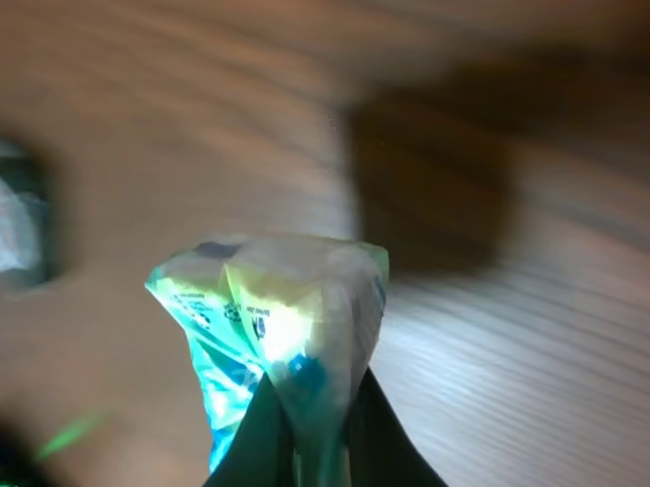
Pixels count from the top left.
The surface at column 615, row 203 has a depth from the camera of 11.0 cm.
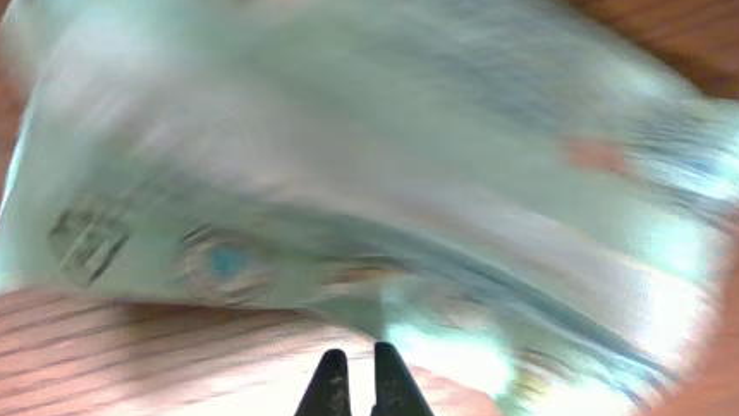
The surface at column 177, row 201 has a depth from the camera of 9.9 cm.
